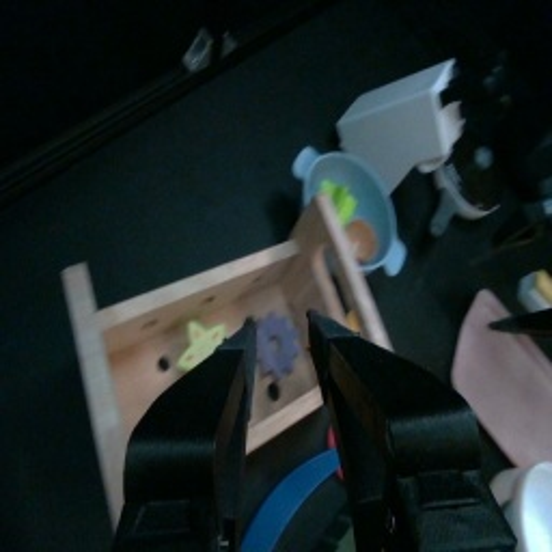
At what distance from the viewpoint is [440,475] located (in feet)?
0.234

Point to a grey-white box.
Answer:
(399, 119)

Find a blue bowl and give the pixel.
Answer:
(356, 199)

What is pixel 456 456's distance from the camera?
71 mm

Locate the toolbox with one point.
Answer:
[130,380]

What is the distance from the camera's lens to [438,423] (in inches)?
2.84

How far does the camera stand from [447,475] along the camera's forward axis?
7.1cm

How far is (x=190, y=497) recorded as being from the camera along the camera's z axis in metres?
0.069
